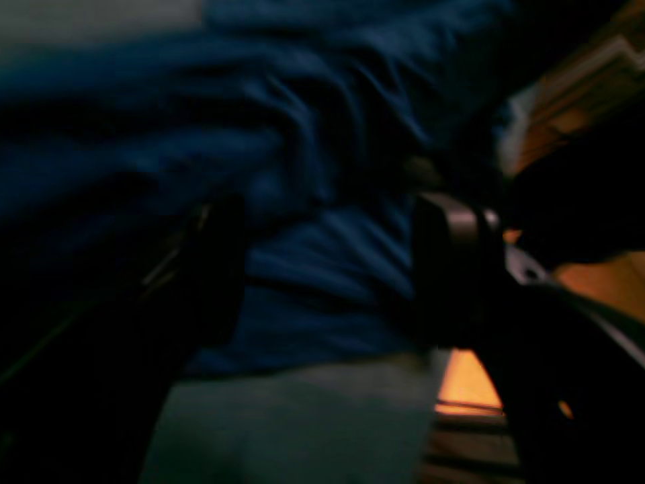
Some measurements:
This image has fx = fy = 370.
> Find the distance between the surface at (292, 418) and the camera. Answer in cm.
From the lens, the surface at (292, 418) is about 19.1 cm away.
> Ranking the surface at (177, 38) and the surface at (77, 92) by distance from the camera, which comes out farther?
Between the surface at (177, 38) and the surface at (77, 92), the one lying at greater depth is the surface at (177, 38).
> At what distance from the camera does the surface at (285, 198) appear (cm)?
From the lens, the surface at (285, 198) is about 23.2 cm away.
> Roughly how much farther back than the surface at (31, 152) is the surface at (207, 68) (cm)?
Measured from the camera, the surface at (207, 68) sits behind the surface at (31, 152) by 5.8 cm.
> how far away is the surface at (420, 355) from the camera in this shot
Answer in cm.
Along the camera's viewing axis, the surface at (420, 355) is 24.5 cm out.
